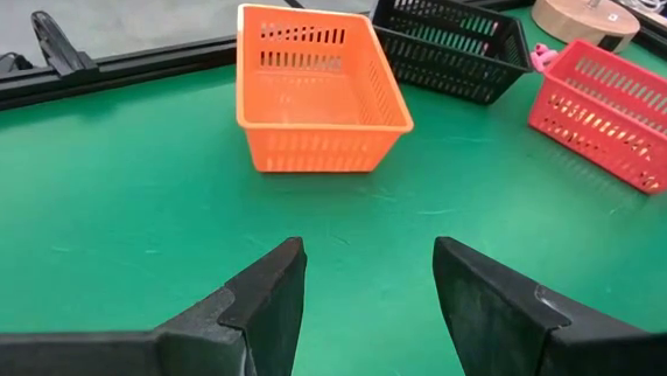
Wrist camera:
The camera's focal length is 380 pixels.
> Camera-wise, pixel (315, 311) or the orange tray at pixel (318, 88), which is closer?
Pixel (315, 311).
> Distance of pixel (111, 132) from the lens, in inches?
11.1 inches.
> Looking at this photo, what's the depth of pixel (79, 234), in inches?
9.0 inches.
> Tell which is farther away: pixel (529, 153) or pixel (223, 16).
Pixel (223, 16).
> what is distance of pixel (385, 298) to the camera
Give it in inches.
9.4 inches.
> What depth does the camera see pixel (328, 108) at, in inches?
13.3 inches.
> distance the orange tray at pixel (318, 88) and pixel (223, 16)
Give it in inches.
69.2 inches.
